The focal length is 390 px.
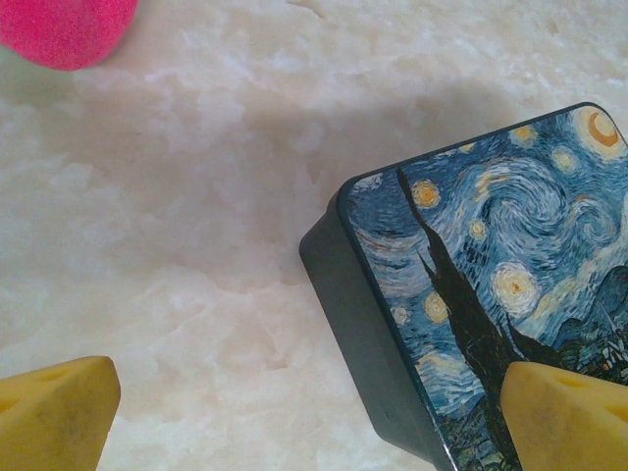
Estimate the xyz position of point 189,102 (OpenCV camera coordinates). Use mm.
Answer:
(-70, -81, 228)

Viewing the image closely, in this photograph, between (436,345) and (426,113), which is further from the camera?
(426,113)

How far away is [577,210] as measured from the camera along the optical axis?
18.3 cm

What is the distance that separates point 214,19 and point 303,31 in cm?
6.0

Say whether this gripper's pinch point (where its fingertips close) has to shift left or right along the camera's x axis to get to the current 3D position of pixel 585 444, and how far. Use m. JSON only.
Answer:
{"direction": "right", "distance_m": 0.049}

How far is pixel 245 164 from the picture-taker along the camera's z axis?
227 mm

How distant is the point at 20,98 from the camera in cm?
20.4

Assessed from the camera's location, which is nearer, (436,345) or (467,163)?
(436,345)

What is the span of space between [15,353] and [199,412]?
0.09 metres

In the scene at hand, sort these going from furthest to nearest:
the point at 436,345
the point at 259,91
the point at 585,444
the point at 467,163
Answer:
the point at 259,91, the point at 467,163, the point at 436,345, the point at 585,444

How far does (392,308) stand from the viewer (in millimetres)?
145

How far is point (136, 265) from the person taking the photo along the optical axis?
19.7cm

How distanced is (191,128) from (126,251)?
0.263 feet

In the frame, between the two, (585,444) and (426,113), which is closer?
(585,444)

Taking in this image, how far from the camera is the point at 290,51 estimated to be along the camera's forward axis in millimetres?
257

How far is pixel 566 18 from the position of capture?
0.34 m

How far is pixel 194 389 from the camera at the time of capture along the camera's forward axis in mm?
189

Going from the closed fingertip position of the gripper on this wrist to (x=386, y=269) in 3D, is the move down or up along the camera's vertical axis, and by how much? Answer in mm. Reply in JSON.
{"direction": "up", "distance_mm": 22}

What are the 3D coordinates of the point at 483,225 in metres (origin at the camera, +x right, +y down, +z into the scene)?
(0.076, -0.006, 0.166)

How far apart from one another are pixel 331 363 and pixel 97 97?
19.7 centimetres

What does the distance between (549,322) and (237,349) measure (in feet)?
0.47

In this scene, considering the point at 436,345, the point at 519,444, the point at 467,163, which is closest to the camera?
the point at 519,444

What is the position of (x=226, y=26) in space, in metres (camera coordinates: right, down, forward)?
(-0.053, -0.138, 0.249)

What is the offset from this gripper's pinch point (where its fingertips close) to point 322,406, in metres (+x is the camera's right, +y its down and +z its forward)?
(0.007, 0.054, 0.108)

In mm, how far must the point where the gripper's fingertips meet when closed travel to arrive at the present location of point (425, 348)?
67

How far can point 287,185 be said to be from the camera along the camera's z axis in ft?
0.76
